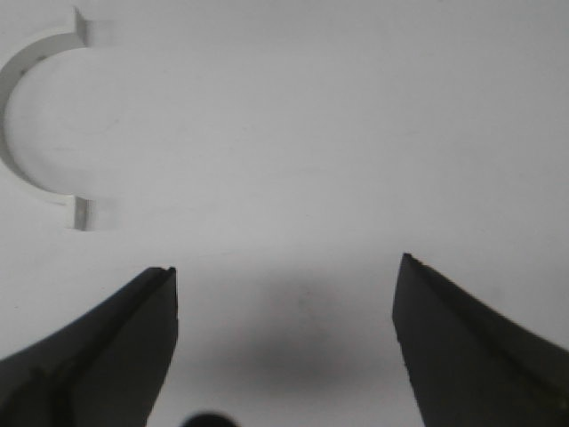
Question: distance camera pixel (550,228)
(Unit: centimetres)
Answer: That's 31.5 cm.

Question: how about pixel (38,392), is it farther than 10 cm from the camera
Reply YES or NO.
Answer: NO

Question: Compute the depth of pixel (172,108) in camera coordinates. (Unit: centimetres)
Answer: 30.8 cm or so.

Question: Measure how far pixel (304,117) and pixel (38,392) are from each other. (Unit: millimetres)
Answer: Roughly 270 mm.

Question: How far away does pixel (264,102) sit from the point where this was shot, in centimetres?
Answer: 31.4 cm, roughly.

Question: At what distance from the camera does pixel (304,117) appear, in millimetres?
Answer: 315 mm or so.

